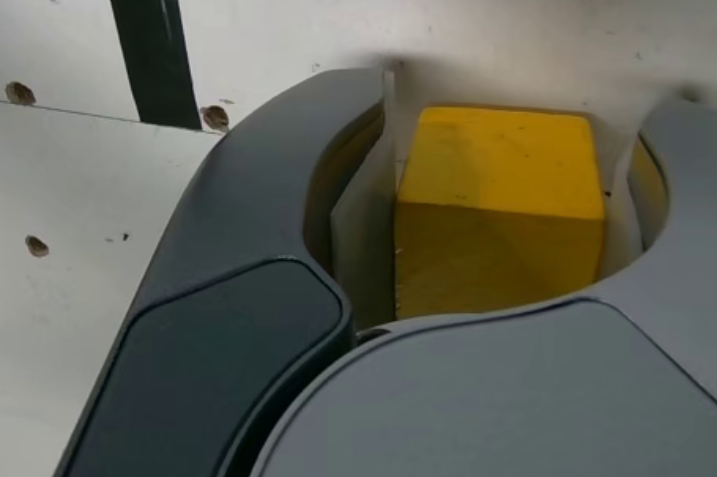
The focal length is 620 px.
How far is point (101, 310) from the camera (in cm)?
23.1
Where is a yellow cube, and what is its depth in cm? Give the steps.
Position in the image: (498, 200)
Edge pixels: (395, 213), (603, 207)
Size in pixels = √((603 − 395)² + (213 − 207)²) = 208 px
Actual size ≈ 3.8 cm
Distance = focal length × actual size / size in pixels = 620 × 3.8 / 208 = 11.3 cm
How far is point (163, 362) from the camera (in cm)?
6.6
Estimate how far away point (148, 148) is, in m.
0.182
